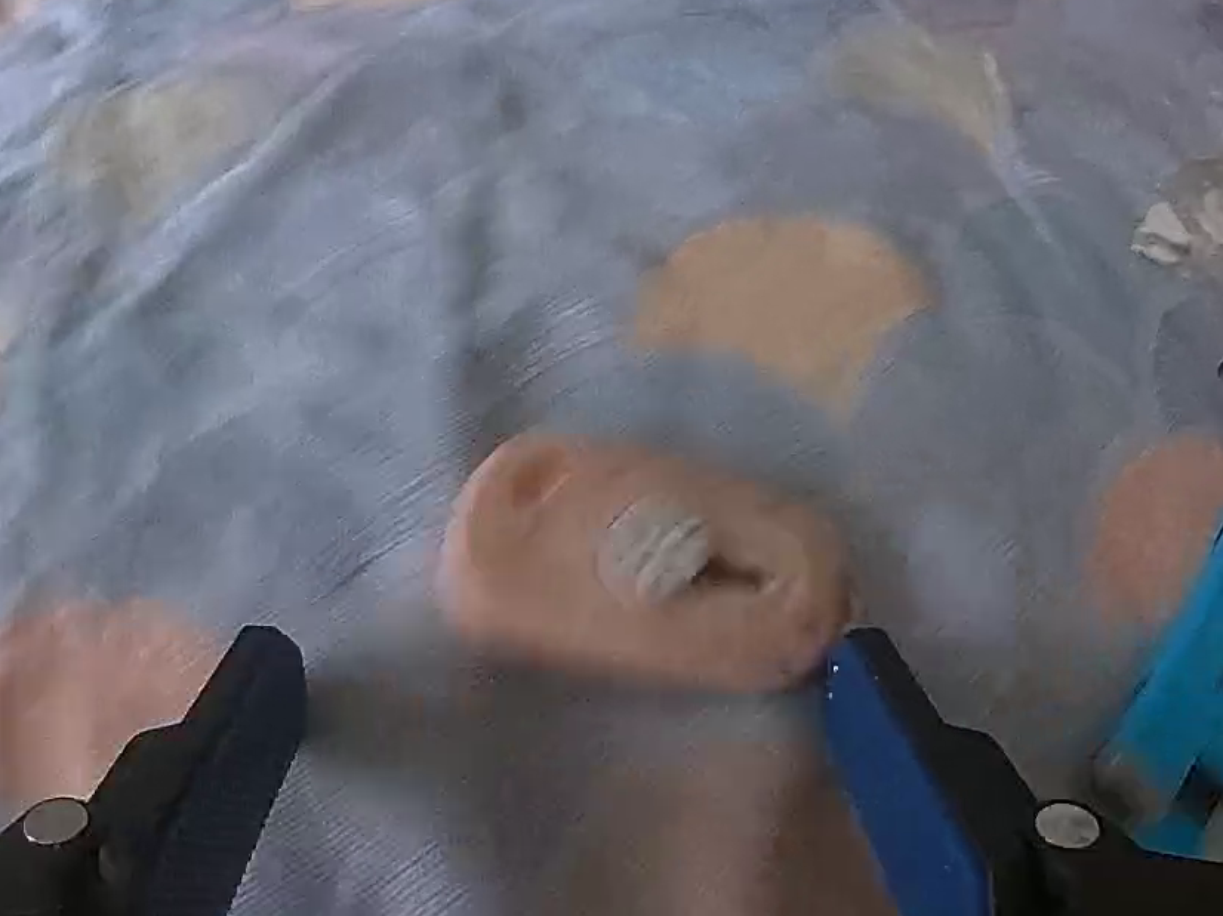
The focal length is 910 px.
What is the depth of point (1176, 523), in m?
0.133
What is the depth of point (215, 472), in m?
0.139
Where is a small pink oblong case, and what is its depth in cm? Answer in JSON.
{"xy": [627, 561], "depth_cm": 12.4}
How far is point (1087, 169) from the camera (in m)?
0.184
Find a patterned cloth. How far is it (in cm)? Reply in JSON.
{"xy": [108, 320], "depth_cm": 15.7}
